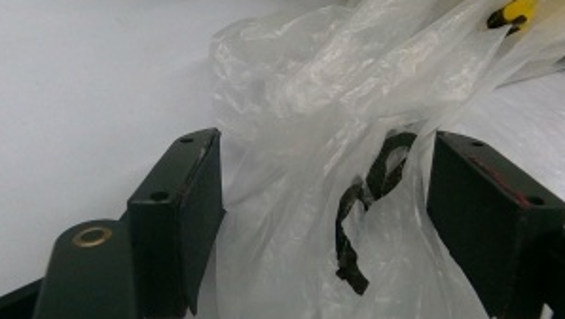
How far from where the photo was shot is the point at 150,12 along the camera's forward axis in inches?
5.52

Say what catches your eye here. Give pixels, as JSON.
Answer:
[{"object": "bunched bag", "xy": [340, 73]}]

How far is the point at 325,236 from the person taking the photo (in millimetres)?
89

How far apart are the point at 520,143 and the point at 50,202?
0.138m

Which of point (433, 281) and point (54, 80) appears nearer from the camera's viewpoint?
point (433, 281)

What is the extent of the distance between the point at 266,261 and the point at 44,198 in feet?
0.201

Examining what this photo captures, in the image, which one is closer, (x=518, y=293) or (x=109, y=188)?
(x=518, y=293)

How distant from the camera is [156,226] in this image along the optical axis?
6.7 centimetres

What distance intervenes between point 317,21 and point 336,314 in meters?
0.091

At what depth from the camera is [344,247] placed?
89 mm

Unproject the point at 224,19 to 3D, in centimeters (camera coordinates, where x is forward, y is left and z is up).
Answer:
(14.2, 2.0, 4.9)

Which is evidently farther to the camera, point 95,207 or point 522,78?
point 522,78

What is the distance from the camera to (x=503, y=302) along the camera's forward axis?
0.223ft

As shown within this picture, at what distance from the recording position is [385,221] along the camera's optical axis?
0.095 m

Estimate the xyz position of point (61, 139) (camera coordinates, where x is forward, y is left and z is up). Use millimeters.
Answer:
(114, 61, 6)

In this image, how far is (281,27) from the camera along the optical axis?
0.130 m

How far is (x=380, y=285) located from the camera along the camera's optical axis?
89 millimetres

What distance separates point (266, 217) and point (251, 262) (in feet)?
0.034
